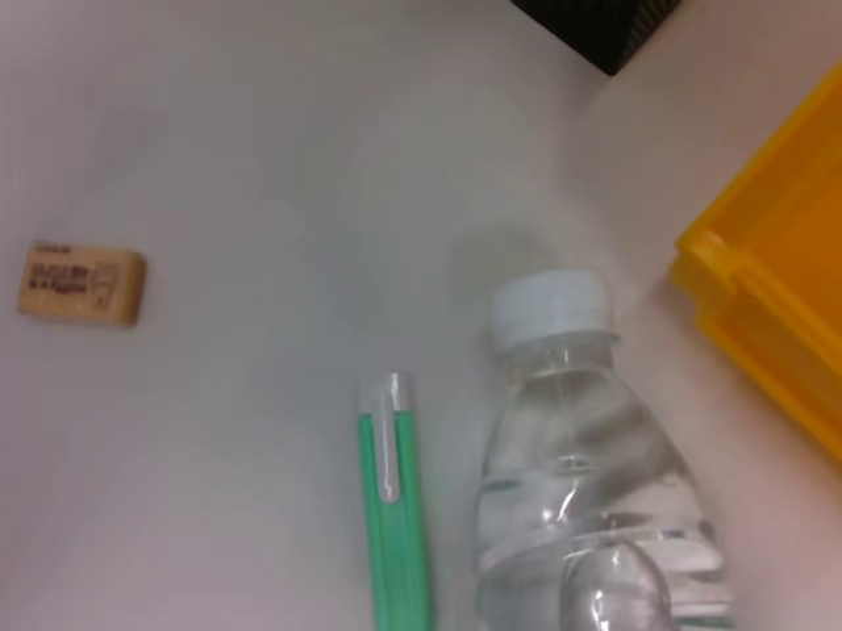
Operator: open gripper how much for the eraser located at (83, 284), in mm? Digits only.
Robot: 23
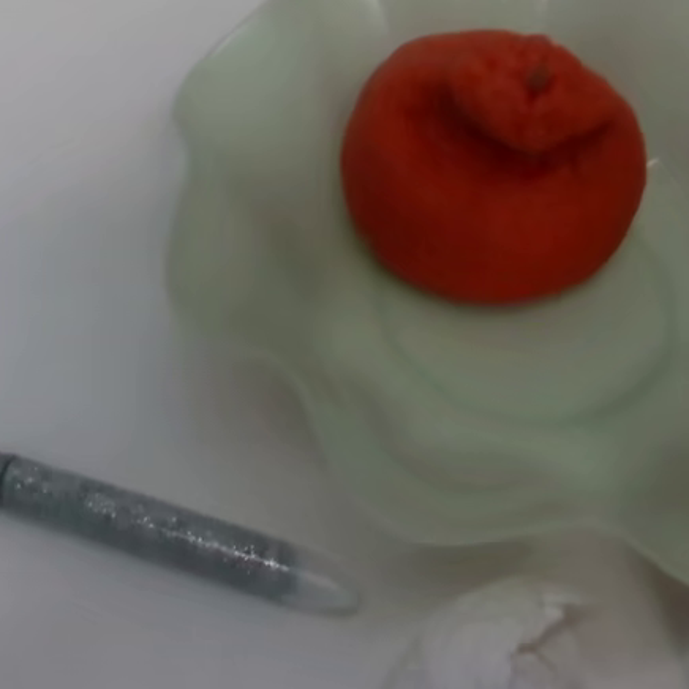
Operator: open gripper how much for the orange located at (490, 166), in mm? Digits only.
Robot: 85
